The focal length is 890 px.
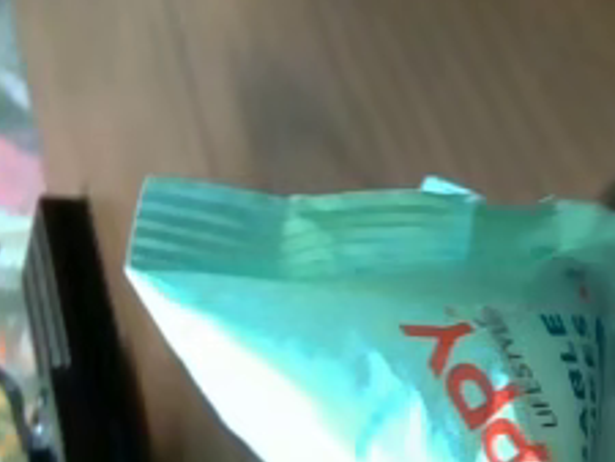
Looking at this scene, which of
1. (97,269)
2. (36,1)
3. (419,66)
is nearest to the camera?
(419,66)

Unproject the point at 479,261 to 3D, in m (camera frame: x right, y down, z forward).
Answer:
(0.022, 0.004, 0.112)

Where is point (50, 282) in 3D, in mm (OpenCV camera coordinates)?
(-113, 25, 444)

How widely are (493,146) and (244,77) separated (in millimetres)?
131

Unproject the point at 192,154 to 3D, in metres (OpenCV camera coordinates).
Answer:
(-0.037, -0.026, 0.328)

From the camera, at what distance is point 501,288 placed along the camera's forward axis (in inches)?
4.07

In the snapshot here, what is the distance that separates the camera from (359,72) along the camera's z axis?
0.722ft

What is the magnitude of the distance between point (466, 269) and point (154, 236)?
0.134ft

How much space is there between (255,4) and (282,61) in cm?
2.9

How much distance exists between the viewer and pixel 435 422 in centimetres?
9.4

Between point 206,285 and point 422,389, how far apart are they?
3.1 centimetres

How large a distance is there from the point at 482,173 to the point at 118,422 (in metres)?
0.258

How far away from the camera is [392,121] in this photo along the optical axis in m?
0.204

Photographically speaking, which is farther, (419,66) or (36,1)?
(36,1)

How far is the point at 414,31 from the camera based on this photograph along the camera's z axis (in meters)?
0.198

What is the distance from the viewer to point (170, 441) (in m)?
0.339

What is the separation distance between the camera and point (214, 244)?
120mm

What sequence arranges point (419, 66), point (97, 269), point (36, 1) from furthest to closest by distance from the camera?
point (36, 1), point (97, 269), point (419, 66)

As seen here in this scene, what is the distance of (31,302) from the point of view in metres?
0.473

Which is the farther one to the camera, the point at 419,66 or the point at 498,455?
the point at 419,66

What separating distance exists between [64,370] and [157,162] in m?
0.101

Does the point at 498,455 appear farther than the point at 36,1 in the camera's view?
No

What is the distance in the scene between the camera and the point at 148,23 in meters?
0.380
